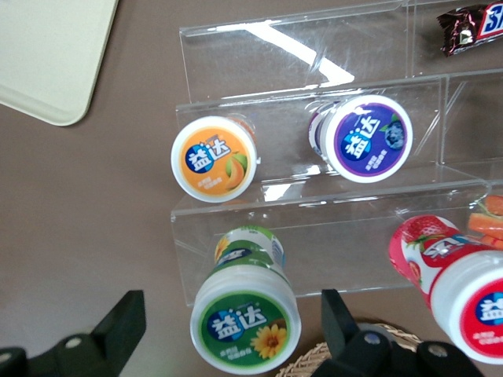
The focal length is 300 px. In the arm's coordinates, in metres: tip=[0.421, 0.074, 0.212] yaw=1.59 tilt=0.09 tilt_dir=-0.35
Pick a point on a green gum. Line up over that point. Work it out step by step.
Green gum: at (245, 318)
Spot straight below the gripper: (235, 292)
Error right in the image ≈ 0.006 m
Error up in the image ≈ -0.008 m
Image right, in the arm's axes = (cos(yaw), sin(yaw)) = (cos(1.59), sin(1.59)) = (-0.019, 1.000)
Image up, in the arm's axes = (-sin(yaw), cos(yaw)) = (-1.000, -0.019)
Move = error right × image right + error up × image up = 0.006 × (-0.019, 1.000) + (-0.008) × (-1.000, -0.019) = (0.008, 0.006) m
Goal = tip + move = (0.421, 0.074) + (0.008, 0.006) = (0.429, 0.080) m
Length of the move = √(0.008² + 0.006²) = 0.010 m
Lined up to begin with (within 0.02 m)? 0.010 < 0.02, so yes
